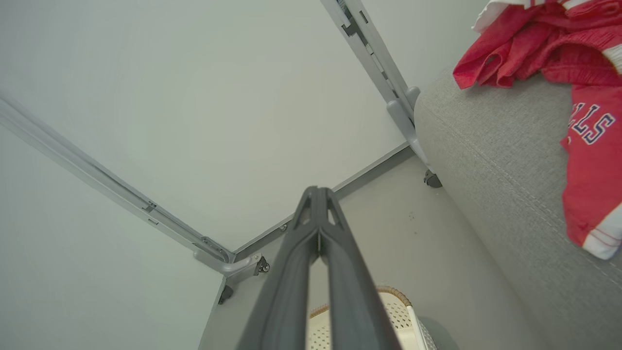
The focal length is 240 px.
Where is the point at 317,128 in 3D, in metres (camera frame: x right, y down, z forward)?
(0.024, -0.156, 0.814)

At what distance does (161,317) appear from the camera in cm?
76.9

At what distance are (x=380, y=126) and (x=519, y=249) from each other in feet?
2.041

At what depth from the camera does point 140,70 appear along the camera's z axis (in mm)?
710

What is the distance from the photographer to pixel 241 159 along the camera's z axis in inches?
34.68

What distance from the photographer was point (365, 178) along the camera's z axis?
38.63 inches

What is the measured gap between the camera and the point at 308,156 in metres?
0.873

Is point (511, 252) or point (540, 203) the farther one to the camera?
point (511, 252)

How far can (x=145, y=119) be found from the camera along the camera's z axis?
796mm

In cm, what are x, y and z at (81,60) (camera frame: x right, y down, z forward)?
(-69.4, -34.7, 69.1)

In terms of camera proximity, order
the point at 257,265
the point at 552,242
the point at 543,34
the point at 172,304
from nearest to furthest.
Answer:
the point at 552,242, the point at 543,34, the point at 172,304, the point at 257,265

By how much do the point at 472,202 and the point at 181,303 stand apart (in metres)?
0.958

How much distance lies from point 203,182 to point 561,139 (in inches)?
38.43

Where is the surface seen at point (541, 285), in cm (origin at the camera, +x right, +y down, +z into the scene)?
(22.2, 10.6, 21.9)

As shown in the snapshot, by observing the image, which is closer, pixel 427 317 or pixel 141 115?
pixel 427 317

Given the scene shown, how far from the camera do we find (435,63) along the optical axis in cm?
69.7

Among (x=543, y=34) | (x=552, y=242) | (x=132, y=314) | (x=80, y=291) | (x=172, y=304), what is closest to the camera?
(x=552, y=242)

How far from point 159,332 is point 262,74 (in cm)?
88.0

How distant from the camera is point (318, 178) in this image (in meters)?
0.922

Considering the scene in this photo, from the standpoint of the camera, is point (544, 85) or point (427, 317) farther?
point (427, 317)

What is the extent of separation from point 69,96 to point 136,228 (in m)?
0.492

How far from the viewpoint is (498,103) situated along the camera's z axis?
0.958 ft

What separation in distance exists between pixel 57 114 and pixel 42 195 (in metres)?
0.296
